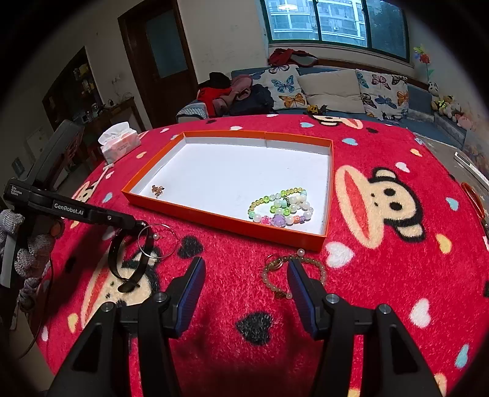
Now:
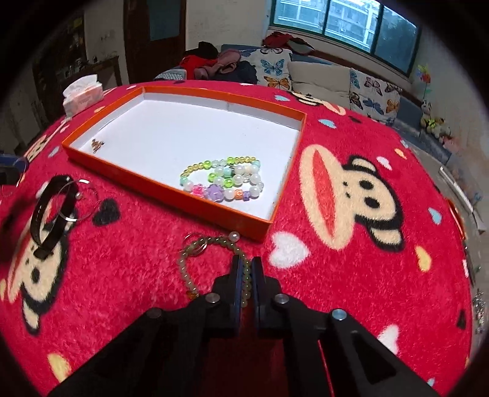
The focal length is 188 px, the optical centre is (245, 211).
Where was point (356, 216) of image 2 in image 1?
[384, 220]
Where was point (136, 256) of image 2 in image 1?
[226, 276]
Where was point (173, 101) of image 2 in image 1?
[215, 143]
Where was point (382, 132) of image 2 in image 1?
[397, 135]
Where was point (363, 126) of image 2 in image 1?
[380, 135]
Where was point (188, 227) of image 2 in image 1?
[263, 249]
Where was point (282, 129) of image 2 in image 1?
[316, 157]
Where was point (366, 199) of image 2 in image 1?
[390, 204]
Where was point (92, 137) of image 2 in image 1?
[149, 183]
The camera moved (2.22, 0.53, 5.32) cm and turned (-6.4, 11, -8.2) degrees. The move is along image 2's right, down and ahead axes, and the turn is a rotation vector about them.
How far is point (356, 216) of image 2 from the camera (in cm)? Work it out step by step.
Match in image 1: (384, 220)
Lens distortion: too large to triangulate
Depth ≈ 16.0 cm
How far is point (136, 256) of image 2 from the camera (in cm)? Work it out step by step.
Match in image 1: (226, 276)
Lens distortion: too large to triangulate
Depth ≈ 12.1 cm
